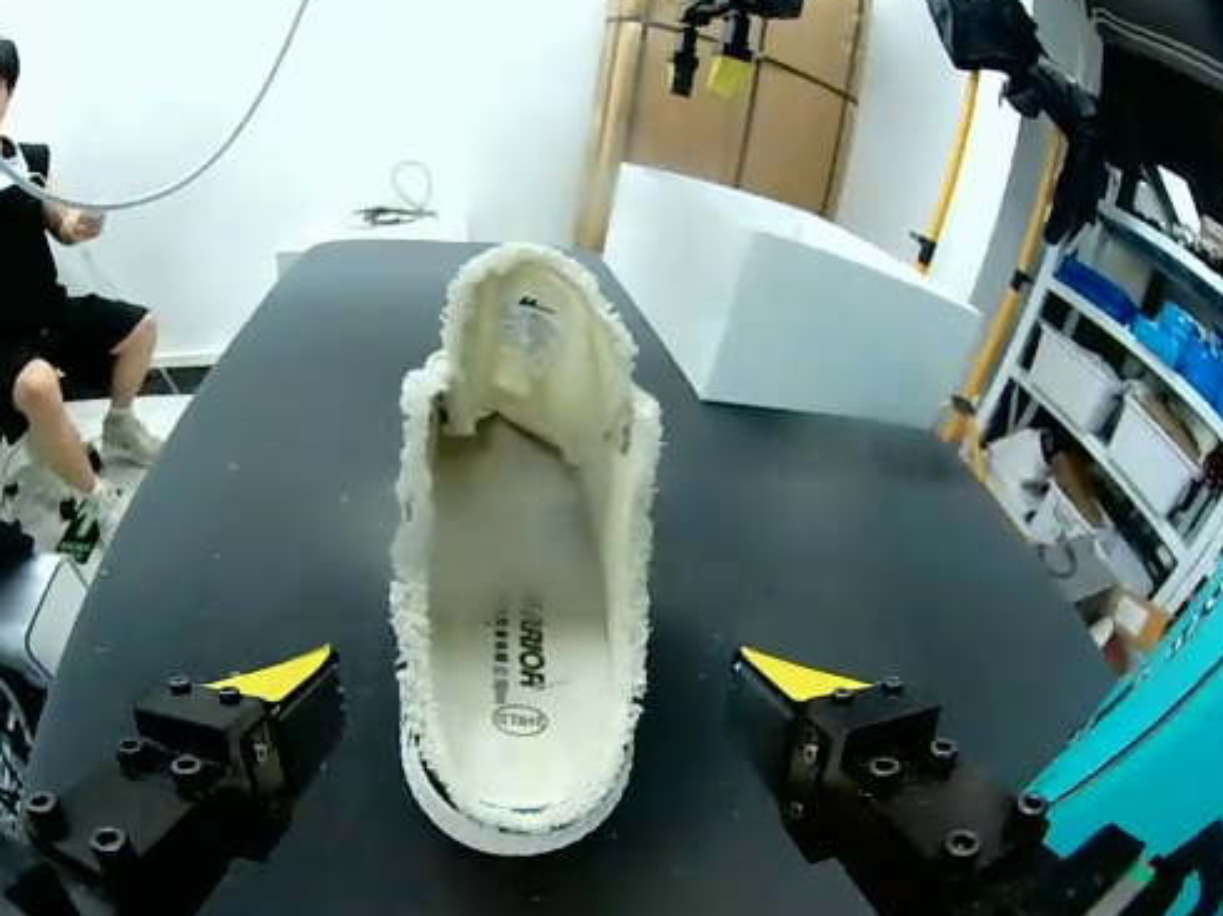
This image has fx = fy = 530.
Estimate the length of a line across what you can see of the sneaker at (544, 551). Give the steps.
Actual size ≈ 7.9 cm
Edge pixels: (393, 543), (650, 558)
Size in the image = √((650 - 393)² + (558 - 543)²) = 257 px
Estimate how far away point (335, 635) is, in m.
0.198
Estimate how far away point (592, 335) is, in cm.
18.0
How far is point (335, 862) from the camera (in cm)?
12.7
